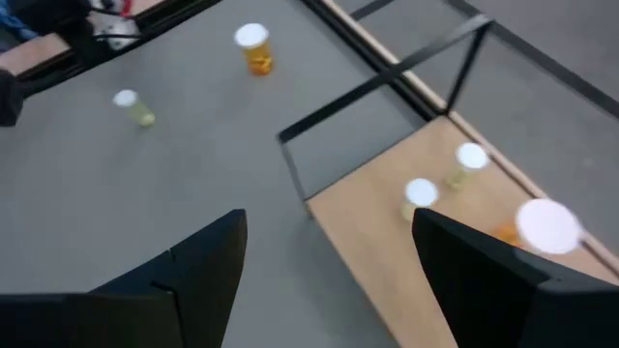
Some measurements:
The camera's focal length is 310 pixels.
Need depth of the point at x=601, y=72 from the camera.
134.9 cm.
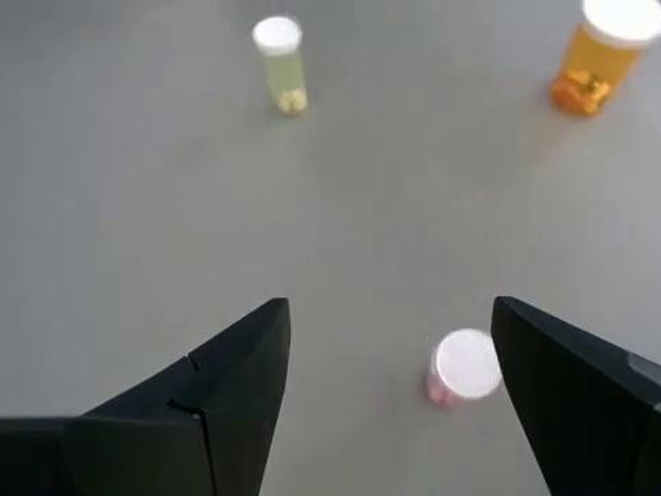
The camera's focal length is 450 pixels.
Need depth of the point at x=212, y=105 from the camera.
32.3 cm.
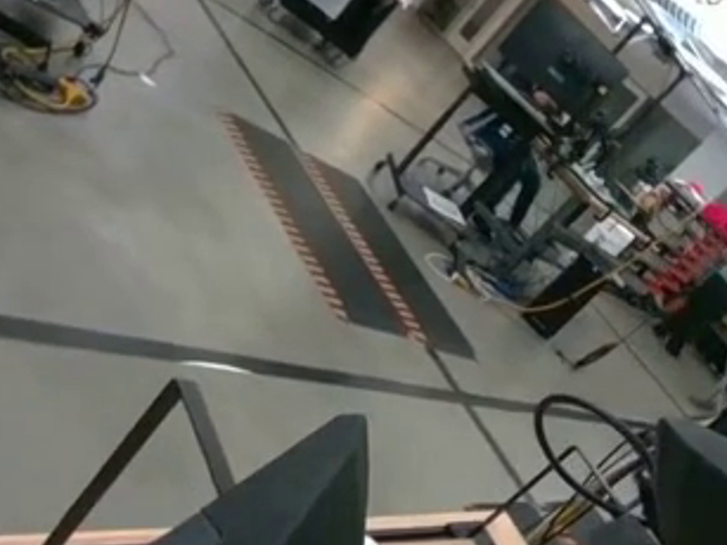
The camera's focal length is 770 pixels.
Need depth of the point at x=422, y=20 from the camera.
597.0 cm.
